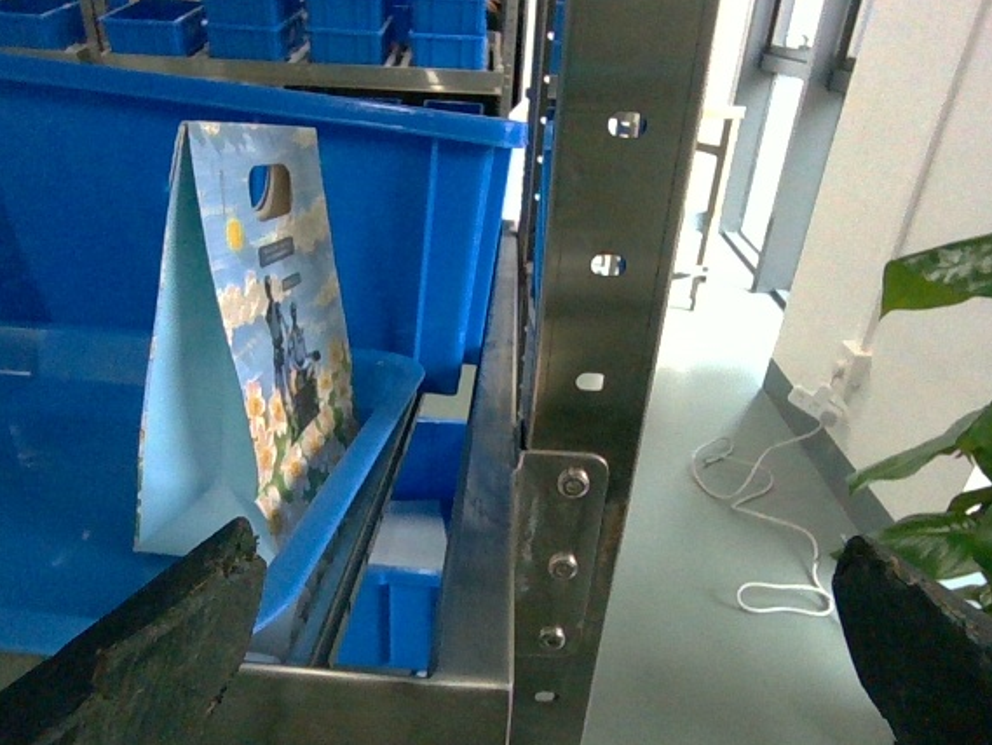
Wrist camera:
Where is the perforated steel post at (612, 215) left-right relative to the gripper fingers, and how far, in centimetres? right: 3.2
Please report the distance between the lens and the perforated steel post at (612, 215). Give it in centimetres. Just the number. 24.8
